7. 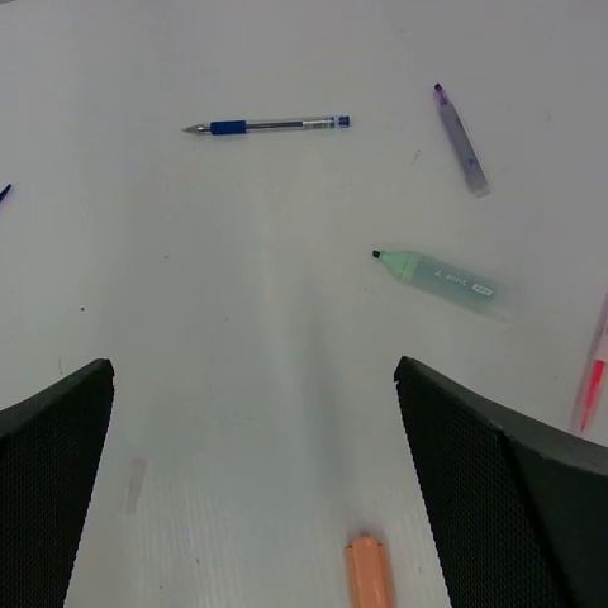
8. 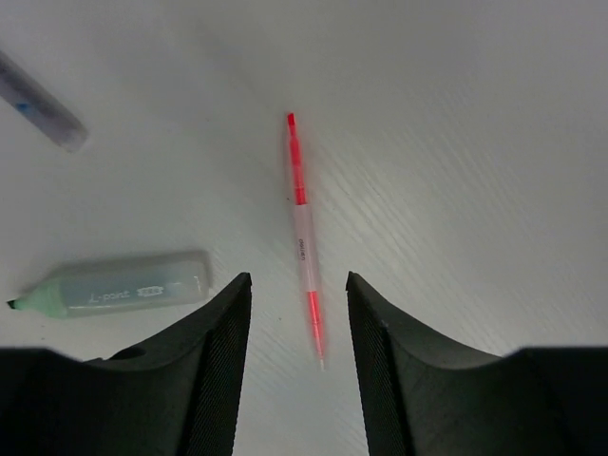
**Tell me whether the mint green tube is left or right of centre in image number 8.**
Left

